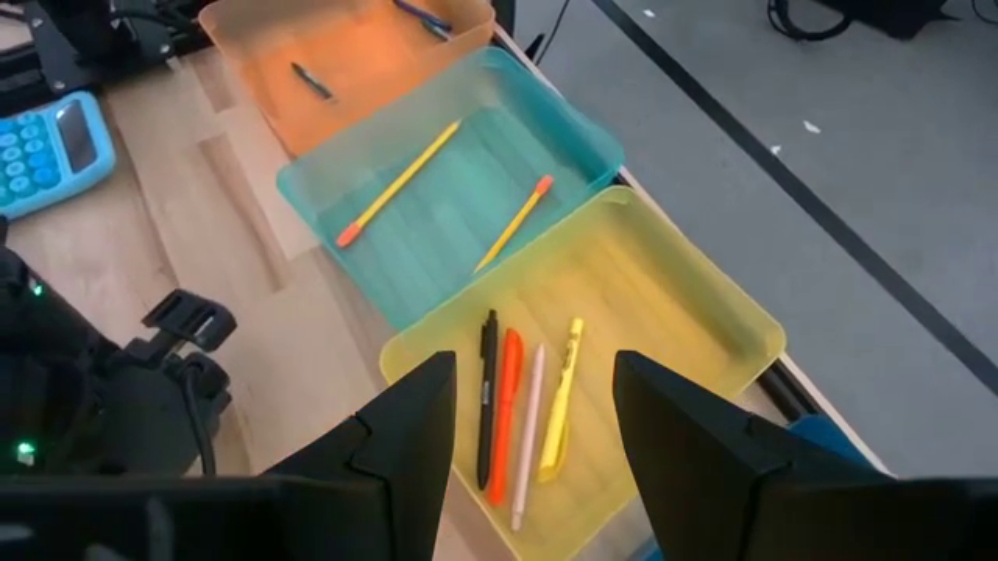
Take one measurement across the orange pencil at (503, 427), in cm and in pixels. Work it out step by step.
Actual size ≈ 13.8 cm
Edge pixels: (495, 504), (515, 330)
Size in pixels = √((515 - 495)² + (504 - 330)²) = 175 px
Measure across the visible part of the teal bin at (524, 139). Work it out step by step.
Actual size ≈ 27.0 cm
Edge pixels: (334, 255), (562, 100)
Size in pixels = √((562 - 334)² + (255 - 100)²) = 276 px
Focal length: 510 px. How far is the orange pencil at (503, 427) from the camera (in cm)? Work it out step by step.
Depth = focal length · actual size / size in pixels = 510 · 13.8 / 175 = 40.2 cm
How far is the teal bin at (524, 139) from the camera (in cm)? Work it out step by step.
Depth = focal length · actual size / size in pixels = 510 · 27.0 / 276 = 49.9 cm
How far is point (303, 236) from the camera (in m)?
0.48
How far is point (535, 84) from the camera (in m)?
0.52
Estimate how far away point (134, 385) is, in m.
0.29
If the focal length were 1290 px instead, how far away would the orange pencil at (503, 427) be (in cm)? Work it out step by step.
Depth = focal length · actual size / size in pixels = 1290 · 13.8 / 175 = 101.7 cm
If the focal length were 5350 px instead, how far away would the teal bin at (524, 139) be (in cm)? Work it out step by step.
Depth = focal length · actual size / size in pixels = 5350 · 27.0 / 276 = 523.4 cm
